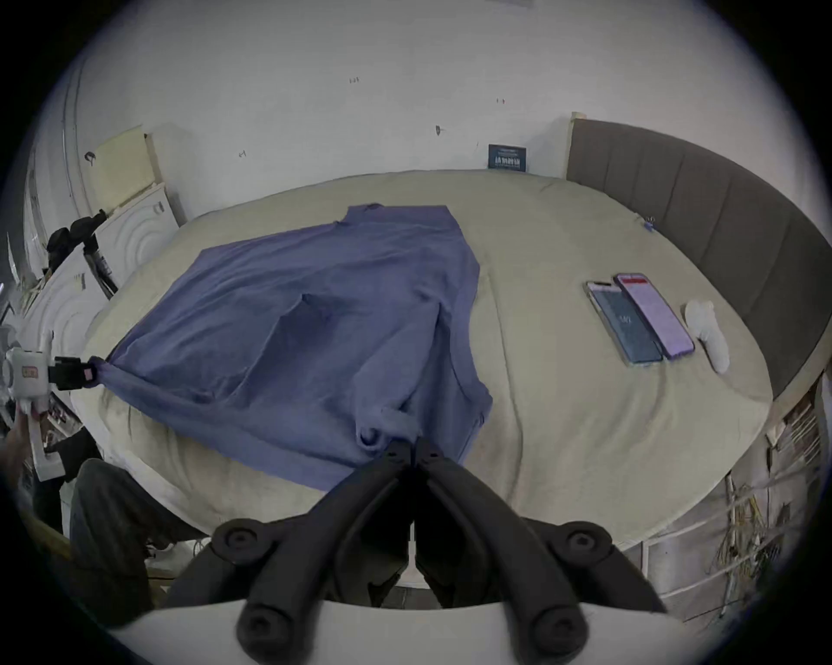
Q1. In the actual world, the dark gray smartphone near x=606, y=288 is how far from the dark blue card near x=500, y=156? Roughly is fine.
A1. 0.94 metres.

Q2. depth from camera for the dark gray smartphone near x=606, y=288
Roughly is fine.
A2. 0.28 metres.

